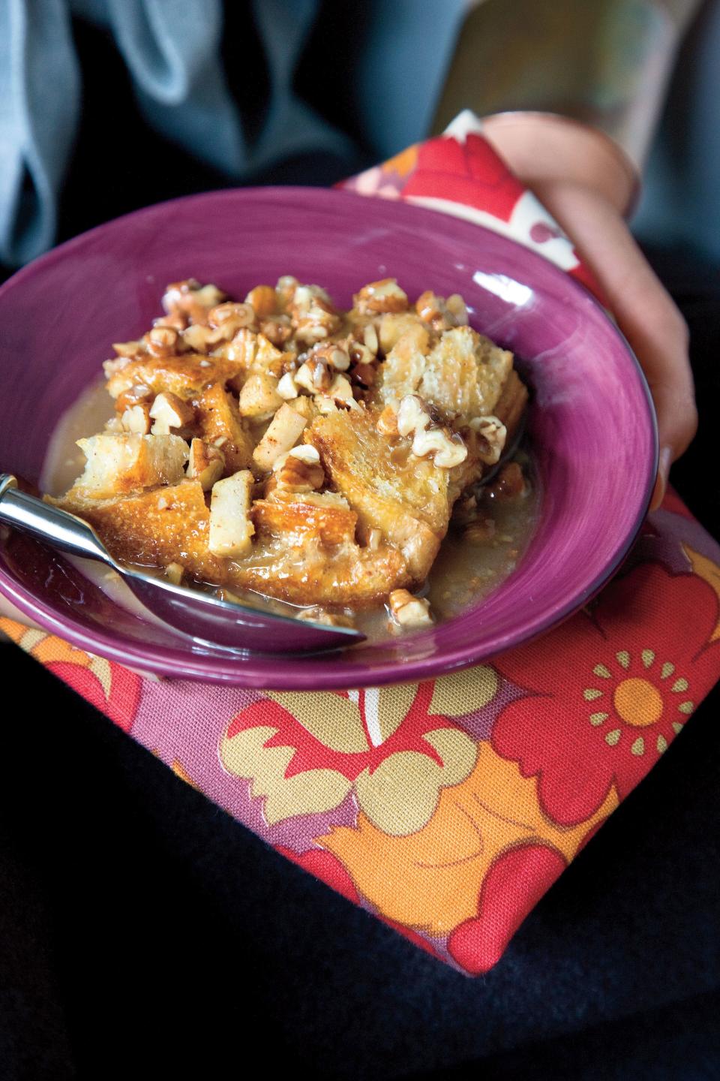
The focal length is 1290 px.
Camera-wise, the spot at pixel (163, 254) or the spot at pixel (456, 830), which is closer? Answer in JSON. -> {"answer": "spot at pixel (456, 830)"}
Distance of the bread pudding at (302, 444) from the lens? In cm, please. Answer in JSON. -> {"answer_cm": 36.6}
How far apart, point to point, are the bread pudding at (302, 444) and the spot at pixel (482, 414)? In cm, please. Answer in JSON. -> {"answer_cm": 5.6}
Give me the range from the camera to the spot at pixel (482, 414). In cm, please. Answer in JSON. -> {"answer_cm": 38.2}
